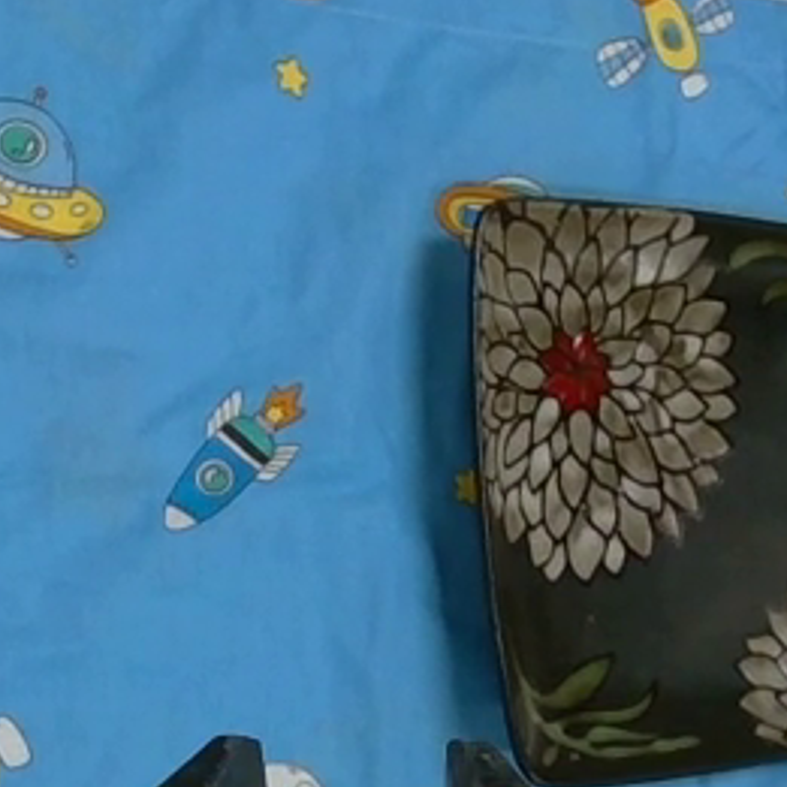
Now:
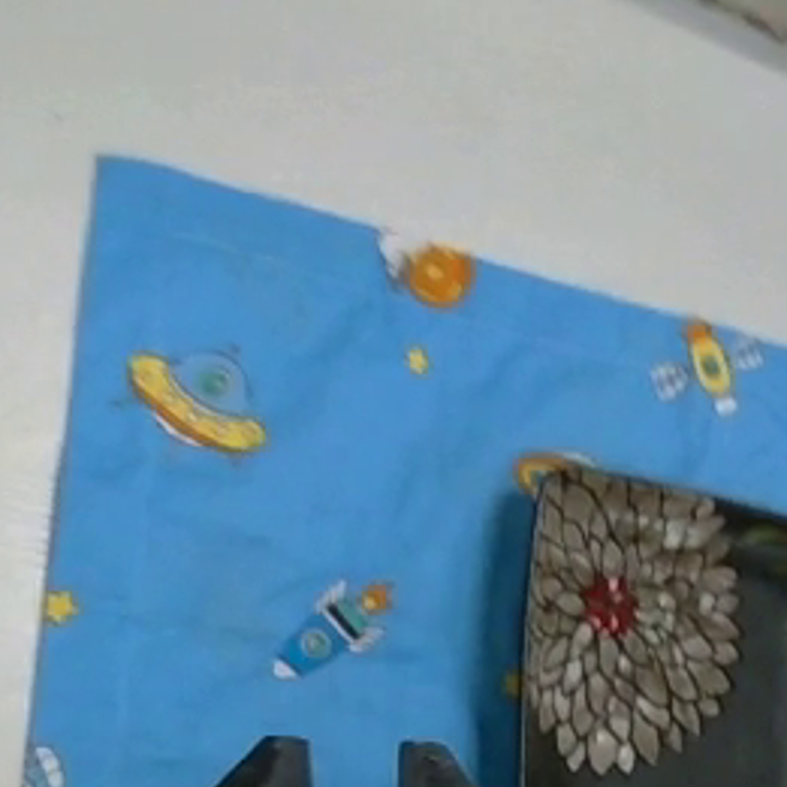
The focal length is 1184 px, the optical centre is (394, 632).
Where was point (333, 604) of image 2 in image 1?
[228, 423]
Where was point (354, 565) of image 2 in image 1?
[248, 368]
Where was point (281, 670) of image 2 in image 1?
[175, 520]
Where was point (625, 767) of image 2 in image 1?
[614, 566]
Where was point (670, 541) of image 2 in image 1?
[643, 277]
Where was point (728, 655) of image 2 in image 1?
[722, 409]
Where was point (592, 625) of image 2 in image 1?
[557, 398]
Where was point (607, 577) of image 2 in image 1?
[569, 334]
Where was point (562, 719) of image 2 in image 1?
[533, 521]
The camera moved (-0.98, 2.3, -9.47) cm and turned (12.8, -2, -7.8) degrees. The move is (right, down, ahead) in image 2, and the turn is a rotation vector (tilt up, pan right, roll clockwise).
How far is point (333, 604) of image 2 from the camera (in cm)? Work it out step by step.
Match in image 1: (228, 423)
Lens distortion: small
With the camera's turn undone = (228, 423) rotated by (-12.8, 2, 7.8) degrees = (284, 672)
Shift in y = 672 − 604 = 68 px
Pixels from centre = 672 − 632 = 40 px
Depth = (focal length × move down − pixels from centre × move ahead) ÷ shift = (1184 × 2.3 − 40 × (-9.47)) ÷ 68 = (2723.2 − (-378.8)) ÷ 68 = 3102 ÷ 68 = 45.6 cm
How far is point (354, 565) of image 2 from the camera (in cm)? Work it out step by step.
Match in image 1: (248, 368)
Lens distortion: small
With the camera's turn undone = (248, 368) rotated by (-12.8, 2, 7.8) degrees = (311, 622)
Shift in y = 622 − 565 = 57 px
Pixels from centre = 622 − 632 = -10 px
Depth = (focal length × move down − pixels from centre × move ahead) ÷ shift = (1184 × 2.3 − (-10) × (-9.47)) ÷ 57 = (2723.2 − 94.7) ÷ 57 = 2628.5 ÷ 57 = 46.1 cm
